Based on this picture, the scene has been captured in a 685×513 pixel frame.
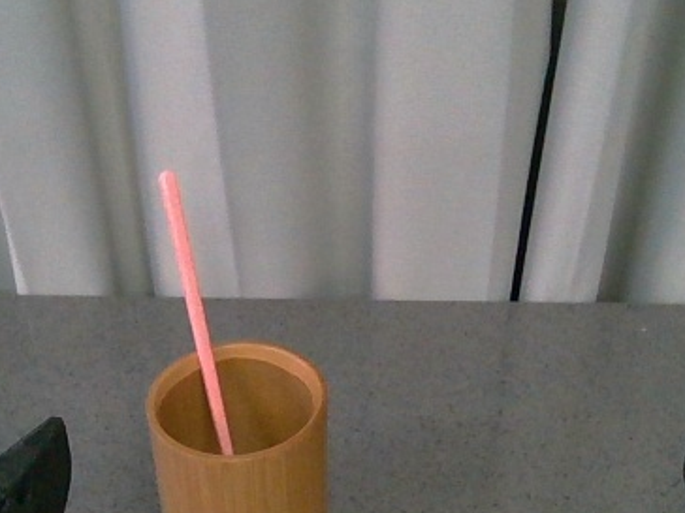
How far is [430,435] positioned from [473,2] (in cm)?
29.7

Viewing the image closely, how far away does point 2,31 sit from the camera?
1.724ft

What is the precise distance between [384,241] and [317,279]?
0.077 meters

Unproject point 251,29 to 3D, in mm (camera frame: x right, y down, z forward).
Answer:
(-65, -161, 532)

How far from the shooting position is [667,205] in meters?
0.635

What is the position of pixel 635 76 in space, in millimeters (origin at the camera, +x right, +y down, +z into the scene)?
(214, -132, 562)

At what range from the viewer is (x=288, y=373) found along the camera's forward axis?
0.358 meters

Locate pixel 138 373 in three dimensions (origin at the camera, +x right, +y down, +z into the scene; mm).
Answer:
(-153, 88, 552)

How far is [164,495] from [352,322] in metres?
0.305

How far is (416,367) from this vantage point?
1.856 feet

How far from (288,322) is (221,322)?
56 mm

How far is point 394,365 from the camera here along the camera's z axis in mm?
567

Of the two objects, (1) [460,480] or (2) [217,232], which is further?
(2) [217,232]

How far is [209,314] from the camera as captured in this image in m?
0.623

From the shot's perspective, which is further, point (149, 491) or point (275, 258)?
point (275, 258)

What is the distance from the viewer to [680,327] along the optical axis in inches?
24.39

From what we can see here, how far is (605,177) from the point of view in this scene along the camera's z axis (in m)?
0.597

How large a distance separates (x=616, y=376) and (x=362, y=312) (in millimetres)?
202

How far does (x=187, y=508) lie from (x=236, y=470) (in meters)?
0.037

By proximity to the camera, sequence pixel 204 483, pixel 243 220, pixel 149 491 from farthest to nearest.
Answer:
1. pixel 243 220
2. pixel 149 491
3. pixel 204 483

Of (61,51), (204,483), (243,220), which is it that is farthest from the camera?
(243,220)

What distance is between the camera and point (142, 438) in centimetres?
49.1

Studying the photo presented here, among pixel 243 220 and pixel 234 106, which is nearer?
pixel 234 106
